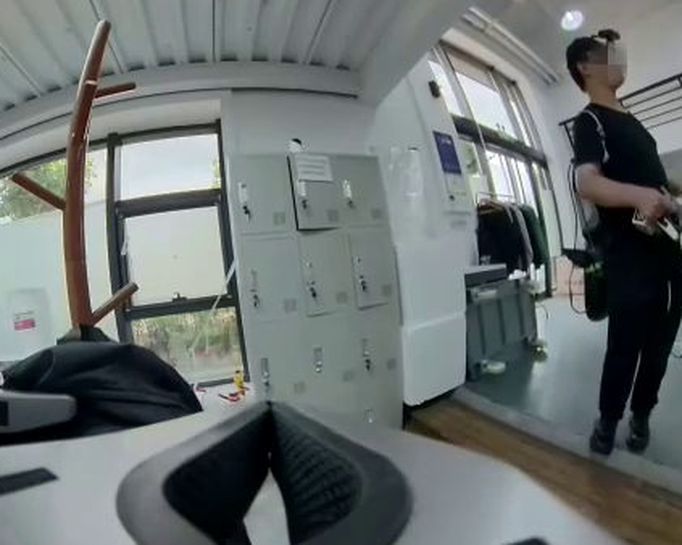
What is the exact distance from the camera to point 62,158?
1093 millimetres

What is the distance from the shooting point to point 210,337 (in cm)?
162.9

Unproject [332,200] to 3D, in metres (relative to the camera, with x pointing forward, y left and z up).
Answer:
(1.316, 0.035, 0.391)

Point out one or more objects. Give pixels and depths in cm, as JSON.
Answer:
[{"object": "backpack", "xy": [100, 379], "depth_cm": 13.1}]

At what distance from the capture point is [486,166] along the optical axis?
334.3 cm

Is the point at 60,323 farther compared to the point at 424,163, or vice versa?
the point at 424,163

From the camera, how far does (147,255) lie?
4.709ft

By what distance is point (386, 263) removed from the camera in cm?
144.8

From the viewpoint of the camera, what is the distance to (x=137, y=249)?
1402 mm

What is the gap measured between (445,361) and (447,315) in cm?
30.8

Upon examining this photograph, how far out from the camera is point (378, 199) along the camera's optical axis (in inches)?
57.14

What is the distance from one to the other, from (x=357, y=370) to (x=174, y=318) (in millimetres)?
1348

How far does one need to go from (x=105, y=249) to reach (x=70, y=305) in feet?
5.831

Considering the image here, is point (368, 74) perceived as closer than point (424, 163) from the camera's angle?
Yes

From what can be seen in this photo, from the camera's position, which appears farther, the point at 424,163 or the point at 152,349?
the point at 424,163

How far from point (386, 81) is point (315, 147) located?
0.863 m

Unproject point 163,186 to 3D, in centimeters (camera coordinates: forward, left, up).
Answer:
(152.9, 136.5, 71.7)

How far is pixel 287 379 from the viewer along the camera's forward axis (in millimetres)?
1180
